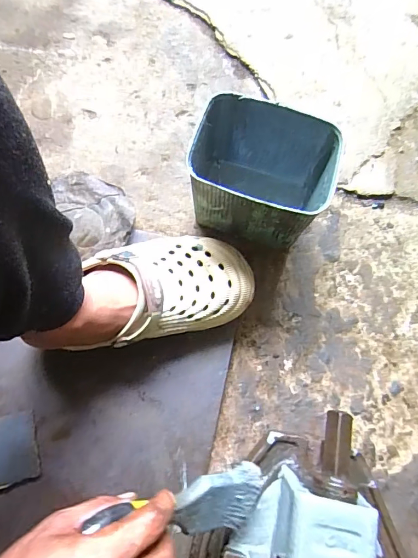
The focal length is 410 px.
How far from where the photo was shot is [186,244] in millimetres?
512

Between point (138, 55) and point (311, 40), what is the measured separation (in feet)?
0.977

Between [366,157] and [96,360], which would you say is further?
[366,157]

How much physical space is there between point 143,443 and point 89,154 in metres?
0.412

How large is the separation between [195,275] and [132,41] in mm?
458

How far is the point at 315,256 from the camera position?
1.881 feet

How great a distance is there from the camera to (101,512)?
0.292 metres

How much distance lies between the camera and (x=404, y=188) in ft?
1.953

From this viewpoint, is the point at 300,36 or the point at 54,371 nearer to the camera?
the point at 54,371

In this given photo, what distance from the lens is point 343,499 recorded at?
0.386 meters

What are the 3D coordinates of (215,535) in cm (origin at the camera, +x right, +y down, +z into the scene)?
(0.6, 27.4, 46.6)

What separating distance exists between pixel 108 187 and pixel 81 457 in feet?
1.163

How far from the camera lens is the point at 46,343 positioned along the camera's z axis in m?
0.456

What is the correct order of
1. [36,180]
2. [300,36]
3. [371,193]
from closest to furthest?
[36,180], [371,193], [300,36]

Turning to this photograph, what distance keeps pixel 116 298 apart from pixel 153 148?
0.278m

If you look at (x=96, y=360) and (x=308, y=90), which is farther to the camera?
(x=308, y=90)

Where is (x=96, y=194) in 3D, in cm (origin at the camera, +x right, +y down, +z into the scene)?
(-16.4, -12.4, 58.0)

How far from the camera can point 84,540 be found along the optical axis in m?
0.269

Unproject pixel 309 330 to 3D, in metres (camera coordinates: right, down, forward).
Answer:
(0.132, 0.065, 0.546)

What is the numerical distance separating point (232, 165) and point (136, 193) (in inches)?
5.80

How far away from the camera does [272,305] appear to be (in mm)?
552

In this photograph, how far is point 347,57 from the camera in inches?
25.49

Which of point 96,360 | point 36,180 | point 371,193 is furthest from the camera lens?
point 371,193
